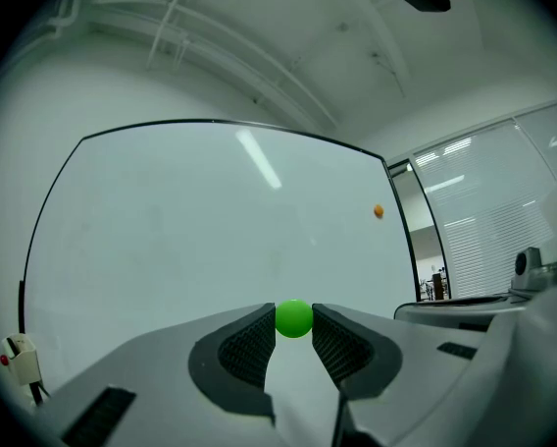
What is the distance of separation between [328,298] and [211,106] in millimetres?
1814

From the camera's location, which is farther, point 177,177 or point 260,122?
point 260,122

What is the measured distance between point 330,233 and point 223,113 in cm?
169.7

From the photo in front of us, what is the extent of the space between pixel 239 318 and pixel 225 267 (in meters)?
0.16

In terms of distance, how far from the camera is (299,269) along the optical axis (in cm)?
24.0

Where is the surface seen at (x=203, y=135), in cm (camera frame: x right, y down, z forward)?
(-19.4, -22.6, 33.5)

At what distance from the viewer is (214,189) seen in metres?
0.28

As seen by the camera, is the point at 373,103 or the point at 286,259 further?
the point at 373,103

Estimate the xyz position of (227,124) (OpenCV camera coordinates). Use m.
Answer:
(-0.145, -0.273, 0.363)

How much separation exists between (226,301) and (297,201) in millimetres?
219

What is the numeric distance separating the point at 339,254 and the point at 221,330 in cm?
24.8

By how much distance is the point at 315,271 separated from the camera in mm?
242

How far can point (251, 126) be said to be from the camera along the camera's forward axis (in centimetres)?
37.2

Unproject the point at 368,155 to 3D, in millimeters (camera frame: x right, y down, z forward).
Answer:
(290, -229, 416)

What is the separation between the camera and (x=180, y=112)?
99.4 centimetres

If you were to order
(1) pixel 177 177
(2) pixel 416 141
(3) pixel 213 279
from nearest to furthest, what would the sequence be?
(3) pixel 213 279, (1) pixel 177 177, (2) pixel 416 141

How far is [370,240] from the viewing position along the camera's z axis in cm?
28.6

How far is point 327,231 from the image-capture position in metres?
0.28

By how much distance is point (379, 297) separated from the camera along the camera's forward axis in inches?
9.30

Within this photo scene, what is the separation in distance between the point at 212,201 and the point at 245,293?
17.2 centimetres

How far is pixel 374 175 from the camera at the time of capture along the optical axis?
37.8 centimetres

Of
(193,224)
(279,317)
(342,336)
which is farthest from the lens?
(193,224)

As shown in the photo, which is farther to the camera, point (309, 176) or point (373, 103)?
point (373, 103)
